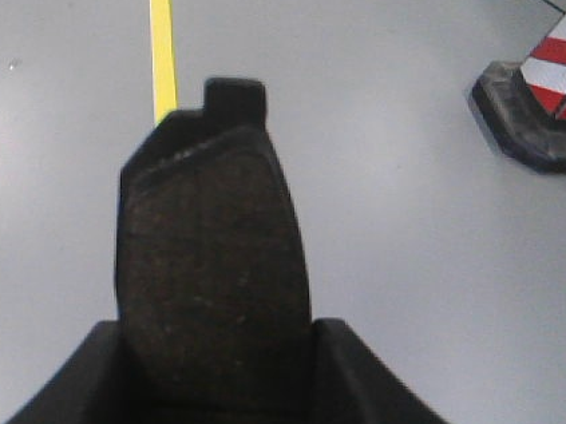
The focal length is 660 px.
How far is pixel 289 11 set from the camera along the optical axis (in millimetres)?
1921

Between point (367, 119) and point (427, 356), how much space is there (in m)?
0.647

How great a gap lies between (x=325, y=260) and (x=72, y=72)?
0.770 meters

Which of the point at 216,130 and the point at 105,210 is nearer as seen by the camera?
the point at 216,130

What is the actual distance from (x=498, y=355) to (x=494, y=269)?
20.6 cm

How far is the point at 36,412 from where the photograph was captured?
0.098 m

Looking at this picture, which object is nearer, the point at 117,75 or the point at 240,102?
the point at 240,102

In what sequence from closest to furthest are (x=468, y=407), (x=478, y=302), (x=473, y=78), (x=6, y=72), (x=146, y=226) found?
1. (x=146, y=226)
2. (x=468, y=407)
3. (x=478, y=302)
4. (x=6, y=72)
5. (x=473, y=78)

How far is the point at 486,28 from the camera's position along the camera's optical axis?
205.6cm

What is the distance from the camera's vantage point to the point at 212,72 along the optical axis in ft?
5.506

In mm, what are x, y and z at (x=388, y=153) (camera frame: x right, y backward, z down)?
(254, -1629, -143)

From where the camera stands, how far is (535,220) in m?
1.587

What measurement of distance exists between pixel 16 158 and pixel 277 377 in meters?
1.377

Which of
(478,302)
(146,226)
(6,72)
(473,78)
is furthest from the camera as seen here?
(473,78)

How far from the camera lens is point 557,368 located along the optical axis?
1.343 meters

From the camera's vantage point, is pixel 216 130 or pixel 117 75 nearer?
pixel 216 130

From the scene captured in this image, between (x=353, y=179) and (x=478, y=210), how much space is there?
0.954ft

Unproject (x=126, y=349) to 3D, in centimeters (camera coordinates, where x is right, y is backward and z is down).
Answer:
(-3.1, -12.7, 2.7)

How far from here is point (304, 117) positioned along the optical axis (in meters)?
1.648

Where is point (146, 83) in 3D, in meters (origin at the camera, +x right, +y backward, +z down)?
(-0.337, -1.600, -0.318)

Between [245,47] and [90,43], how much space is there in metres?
0.412

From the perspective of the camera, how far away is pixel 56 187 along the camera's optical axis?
4.425 ft

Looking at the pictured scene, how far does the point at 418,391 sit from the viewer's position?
1.244m
